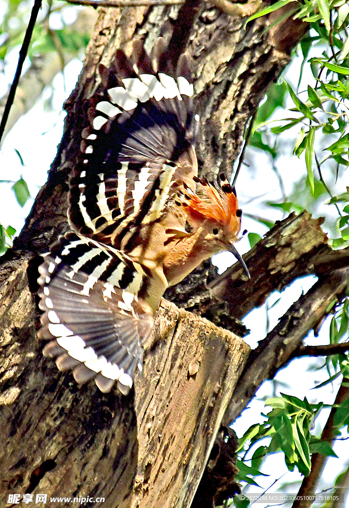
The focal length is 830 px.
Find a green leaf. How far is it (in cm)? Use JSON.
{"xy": [310, 157], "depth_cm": 88.3}
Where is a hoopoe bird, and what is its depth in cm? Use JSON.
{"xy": [132, 219], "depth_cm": 87.2}
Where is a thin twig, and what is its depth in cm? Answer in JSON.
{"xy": [244, 148], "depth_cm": 100.4}
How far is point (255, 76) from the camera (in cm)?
94.8
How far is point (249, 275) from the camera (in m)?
0.902
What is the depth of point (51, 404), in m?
0.736
